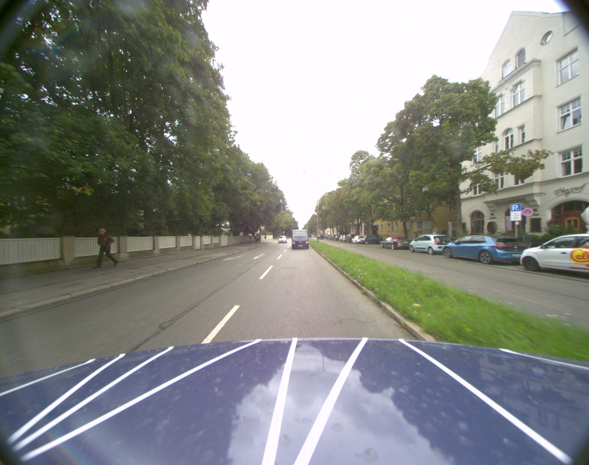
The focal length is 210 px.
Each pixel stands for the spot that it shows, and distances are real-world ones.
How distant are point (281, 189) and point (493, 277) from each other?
107 feet

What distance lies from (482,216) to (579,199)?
797 cm

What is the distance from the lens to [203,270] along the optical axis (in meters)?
10.7

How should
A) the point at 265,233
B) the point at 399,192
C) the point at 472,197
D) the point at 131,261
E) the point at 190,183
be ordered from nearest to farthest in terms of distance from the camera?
1. the point at 190,183
2. the point at 131,261
3. the point at 472,197
4. the point at 399,192
5. the point at 265,233

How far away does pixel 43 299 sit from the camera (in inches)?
229

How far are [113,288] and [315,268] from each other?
785 cm

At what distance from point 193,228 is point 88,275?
15970mm

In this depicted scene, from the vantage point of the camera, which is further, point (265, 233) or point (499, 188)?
point (265, 233)

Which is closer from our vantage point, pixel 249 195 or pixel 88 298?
pixel 88 298

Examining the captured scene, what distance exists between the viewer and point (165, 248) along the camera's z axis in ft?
53.1

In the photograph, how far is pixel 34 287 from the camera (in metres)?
6.81

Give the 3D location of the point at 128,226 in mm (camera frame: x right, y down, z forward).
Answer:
(-10006, -469, 12367)

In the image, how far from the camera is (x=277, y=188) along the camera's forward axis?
3690 centimetres

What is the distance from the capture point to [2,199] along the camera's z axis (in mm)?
7403

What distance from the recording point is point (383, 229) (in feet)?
160

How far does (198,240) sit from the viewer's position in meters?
21.6

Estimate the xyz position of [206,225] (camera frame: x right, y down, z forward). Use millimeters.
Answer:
(-10424, -1083, 24205)

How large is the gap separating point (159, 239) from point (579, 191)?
99.3ft

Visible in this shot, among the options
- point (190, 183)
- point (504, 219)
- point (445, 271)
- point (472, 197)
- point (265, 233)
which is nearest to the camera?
point (445, 271)

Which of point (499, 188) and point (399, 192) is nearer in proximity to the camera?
point (499, 188)

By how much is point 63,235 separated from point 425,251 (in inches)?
864

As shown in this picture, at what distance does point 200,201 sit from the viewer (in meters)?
19.0

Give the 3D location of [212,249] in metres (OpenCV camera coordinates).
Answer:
(-9.49, 1.65, 23.50)
